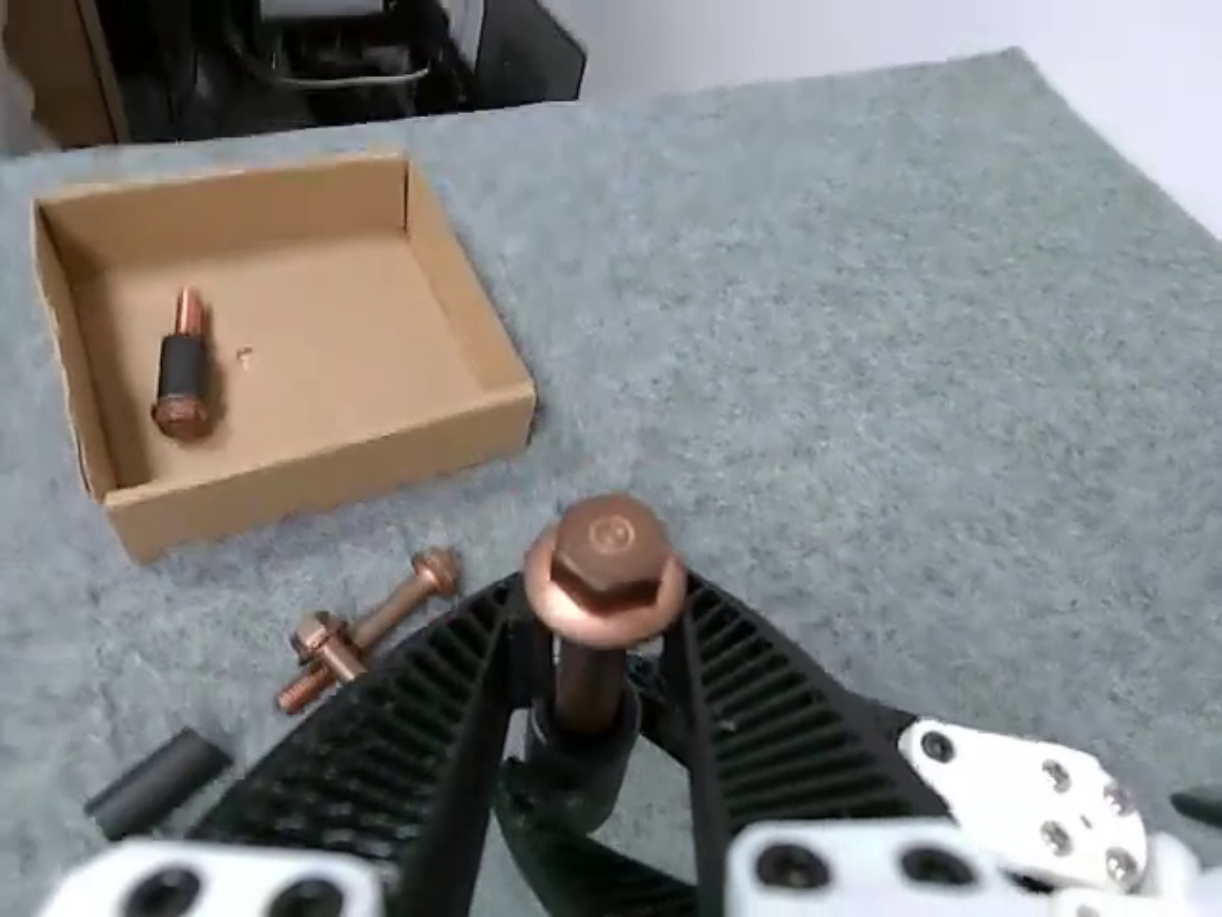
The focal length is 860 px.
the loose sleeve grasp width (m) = 0.018
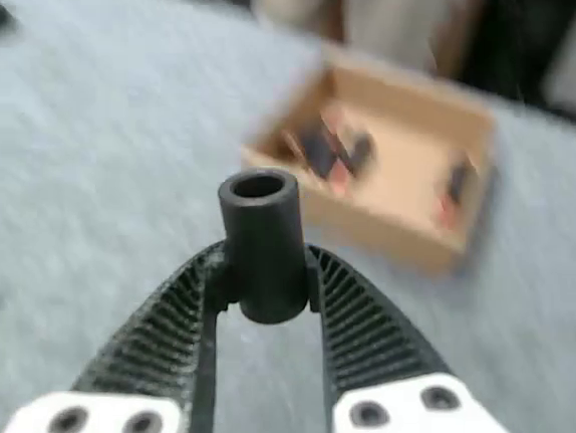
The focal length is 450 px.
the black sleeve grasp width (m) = 0.021
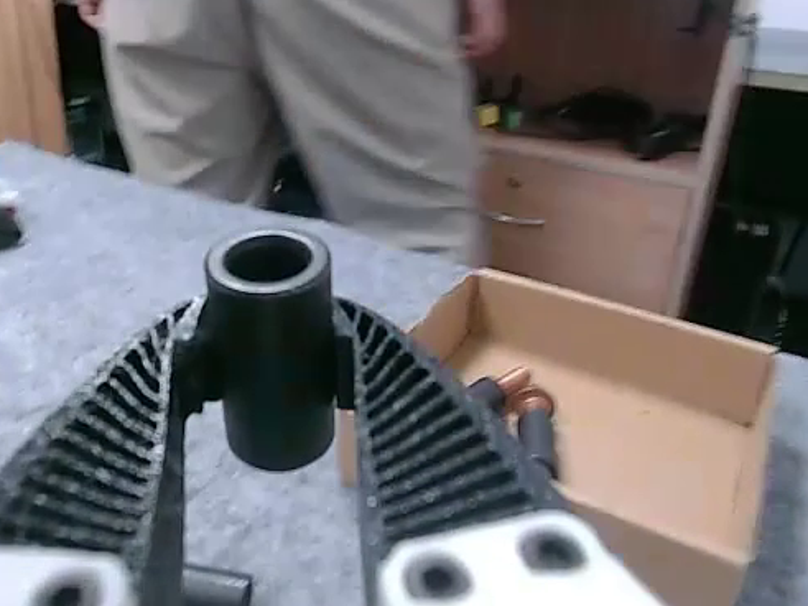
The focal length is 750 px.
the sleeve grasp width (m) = 0.020
